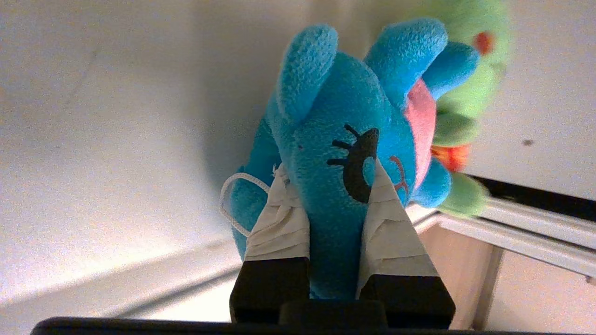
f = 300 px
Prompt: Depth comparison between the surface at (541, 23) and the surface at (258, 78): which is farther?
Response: I think the surface at (541, 23).

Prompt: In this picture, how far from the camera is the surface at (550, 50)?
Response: About 44.2 centimetres.

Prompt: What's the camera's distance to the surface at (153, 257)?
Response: Roughly 16.1 centimetres from the viewpoint.

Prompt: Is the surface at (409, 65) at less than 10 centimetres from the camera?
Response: no

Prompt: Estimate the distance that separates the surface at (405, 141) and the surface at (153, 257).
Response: About 14.5 centimetres apart.

